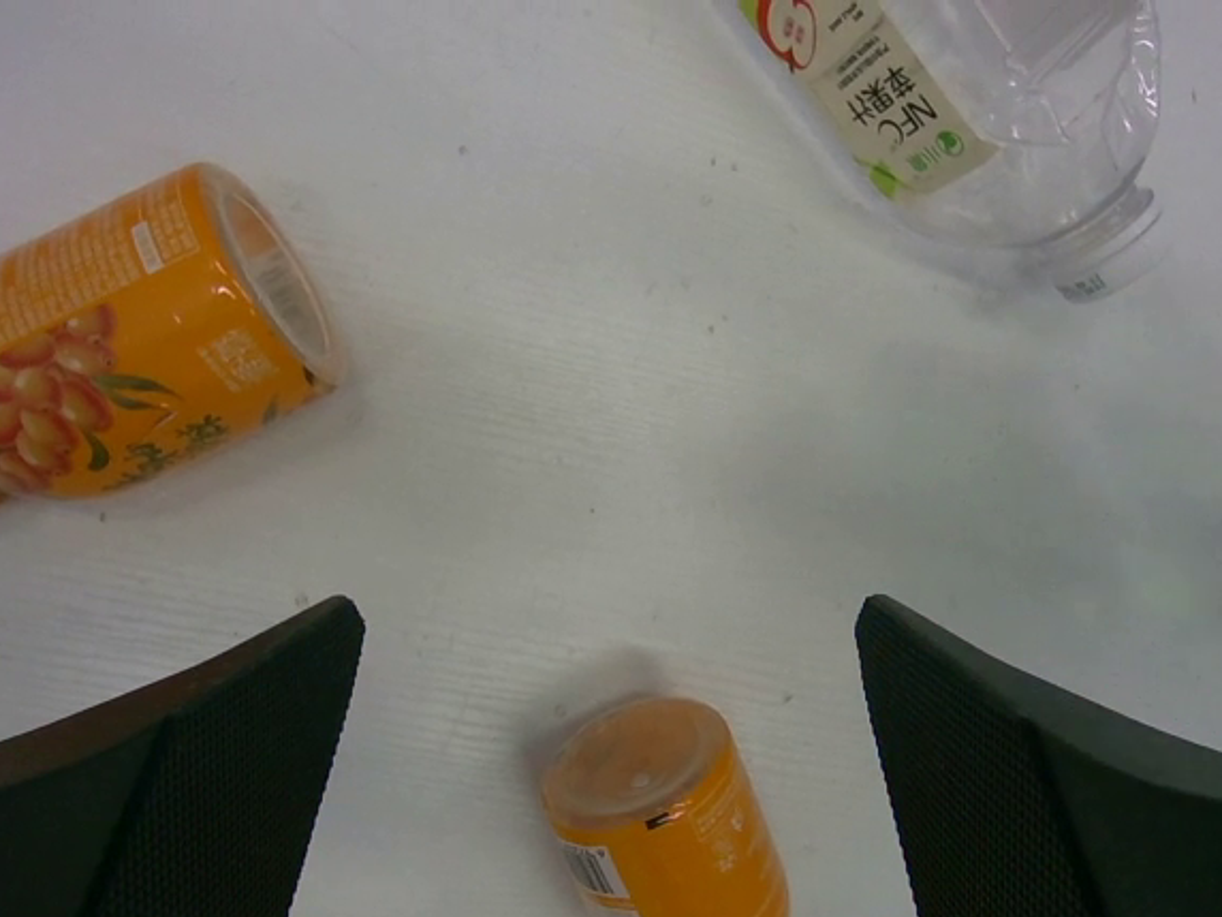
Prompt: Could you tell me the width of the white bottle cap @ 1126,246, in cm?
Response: 2.1 cm

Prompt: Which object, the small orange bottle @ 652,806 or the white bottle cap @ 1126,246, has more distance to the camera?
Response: the white bottle cap

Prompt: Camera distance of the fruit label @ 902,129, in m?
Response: 0.262 m

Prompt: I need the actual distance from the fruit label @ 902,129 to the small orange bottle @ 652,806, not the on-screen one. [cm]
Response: 22.1 cm

